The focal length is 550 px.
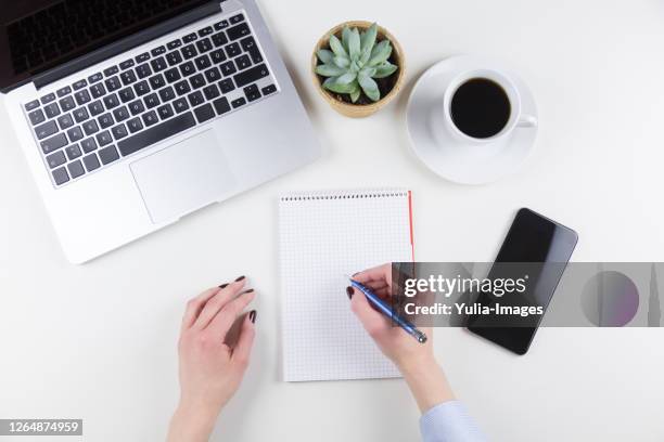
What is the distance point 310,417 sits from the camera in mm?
860

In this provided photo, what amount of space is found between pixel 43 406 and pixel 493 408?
705mm

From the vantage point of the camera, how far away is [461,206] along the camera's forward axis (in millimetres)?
878

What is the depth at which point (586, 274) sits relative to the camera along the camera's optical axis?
0.87 metres

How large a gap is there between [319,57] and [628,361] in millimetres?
664

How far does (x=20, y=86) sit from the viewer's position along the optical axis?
2.81ft

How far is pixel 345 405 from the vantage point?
86 cm

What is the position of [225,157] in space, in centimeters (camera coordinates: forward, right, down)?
(86, -17, -10)

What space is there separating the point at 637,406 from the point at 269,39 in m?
0.81

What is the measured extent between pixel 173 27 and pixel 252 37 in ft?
0.41

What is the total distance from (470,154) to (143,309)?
571mm

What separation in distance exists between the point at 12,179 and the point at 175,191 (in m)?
0.28

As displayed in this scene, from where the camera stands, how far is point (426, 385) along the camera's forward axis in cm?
81

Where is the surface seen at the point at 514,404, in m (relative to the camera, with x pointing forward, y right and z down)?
(0.86, 0.28, 0.29)

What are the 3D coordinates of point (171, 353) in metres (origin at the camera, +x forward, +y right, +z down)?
(0.88, -0.26, 0.21)

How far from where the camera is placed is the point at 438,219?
0.88 metres

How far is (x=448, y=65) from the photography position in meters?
0.87

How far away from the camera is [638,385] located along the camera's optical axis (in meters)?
0.86
